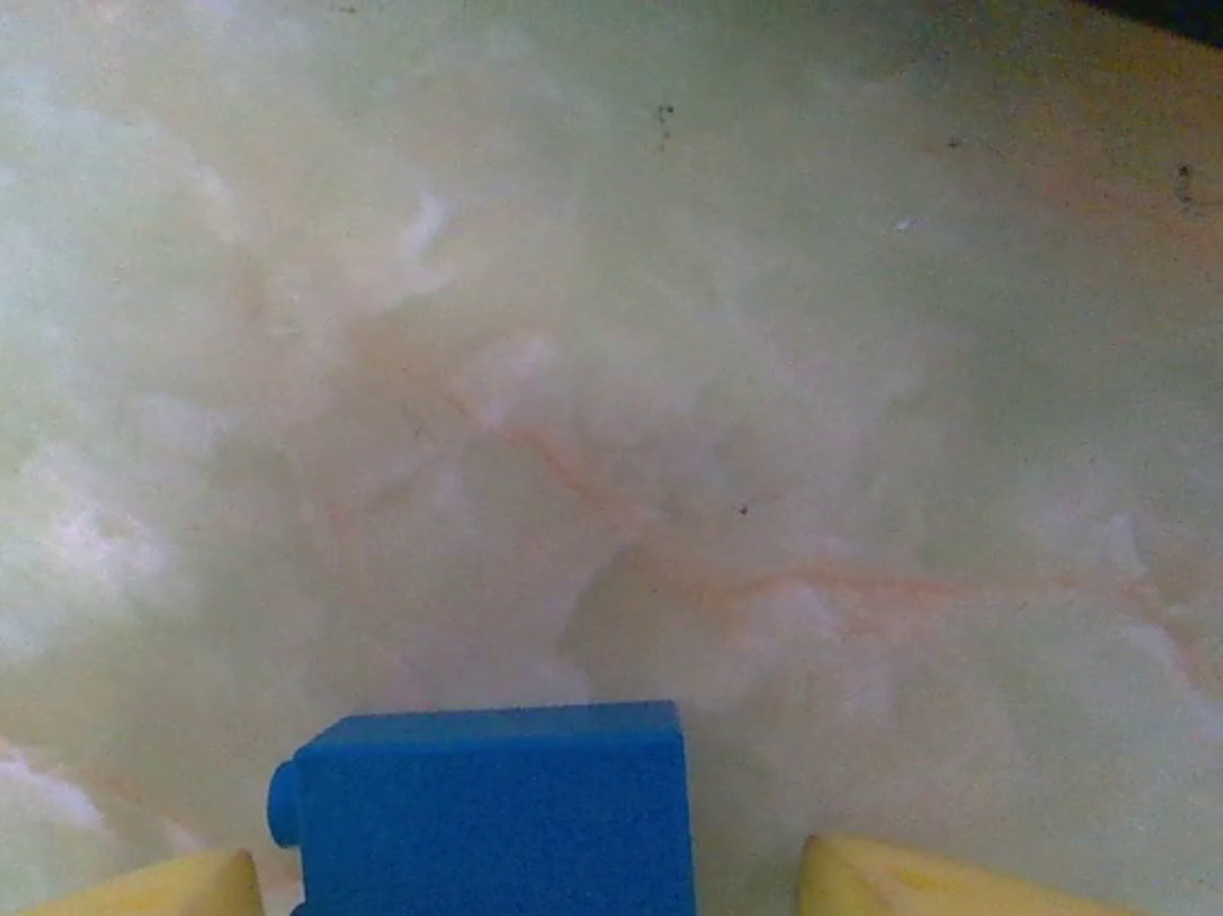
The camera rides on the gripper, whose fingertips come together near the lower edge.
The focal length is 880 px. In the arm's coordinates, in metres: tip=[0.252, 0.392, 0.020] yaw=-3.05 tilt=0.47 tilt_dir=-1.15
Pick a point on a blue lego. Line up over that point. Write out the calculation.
Blue lego: pixel (492, 876)
Where the gripper would land: (527, 882)
Gap right in the image ≈ -0.002 m
Gap up in the image ≈ 0.004 m
Image right, in the arm's axes = (cos(yaw), sin(yaw)) = (cos(-3.05), sin(-3.05)) = (-0.996, -0.091)
Image up, in the arm's axes = (-sin(yaw), cos(yaw)) = (0.091, -0.996)
Move = gap right × image right + gap up × image up = -0.002 × (-0.996, -0.091) + 0.004 × (0.091, -0.996) = (0.002, -0.004) m
Goal = tip + move = (0.252, 0.392) + (0.002, -0.004) = (0.254, 0.388) m
Length of the move = √(0.002² + (-0.004)²) = 0.004 m
Lined up before moving (within 0.02 m)? 0.004 < 0.02, so yes
